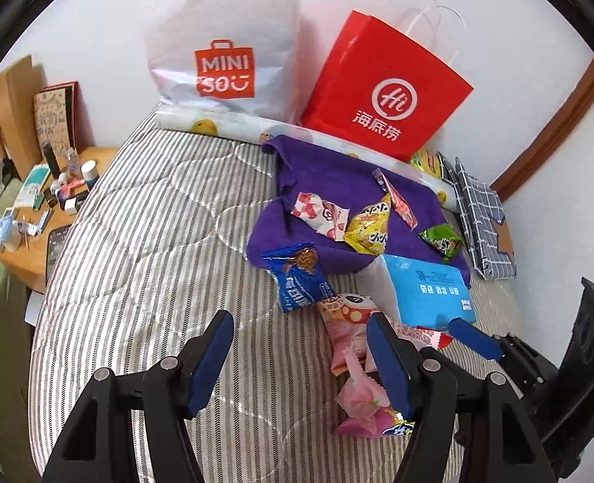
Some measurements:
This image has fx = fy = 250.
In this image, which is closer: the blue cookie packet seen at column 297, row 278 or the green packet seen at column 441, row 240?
In this photo, of the blue cookie packet seen at column 297, row 278 and the green packet seen at column 441, row 240, the one closer to the camera is the blue cookie packet.
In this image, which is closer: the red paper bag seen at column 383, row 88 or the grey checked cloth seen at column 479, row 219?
In this photo, of the red paper bag seen at column 383, row 88 and the grey checked cloth seen at column 479, row 219, the one closer to the camera is the red paper bag.
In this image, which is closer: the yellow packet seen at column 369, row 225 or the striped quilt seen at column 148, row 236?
In this photo, of the yellow packet seen at column 369, row 225 and the striped quilt seen at column 148, row 236, the one closer to the camera is the striped quilt.
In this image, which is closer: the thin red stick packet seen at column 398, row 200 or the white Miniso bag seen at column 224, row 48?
In this photo, of the thin red stick packet seen at column 398, row 200 and the white Miniso bag seen at column 224, row 48, the one closer to the camera is the white Miniso bag.
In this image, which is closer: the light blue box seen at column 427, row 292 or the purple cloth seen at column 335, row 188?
In this photo, of the light blue box seen at column 427, row 292 and the purple cloth seen at column 335, row 188, the one closer to the camera is the light blue box.
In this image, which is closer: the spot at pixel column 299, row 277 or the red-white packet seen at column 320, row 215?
In this photo, of the spot at pixel column 299, row 277 and the red-white packet seen at column 320, row 215, the one closer to the camera is the spot at pixel column 299, row 277.
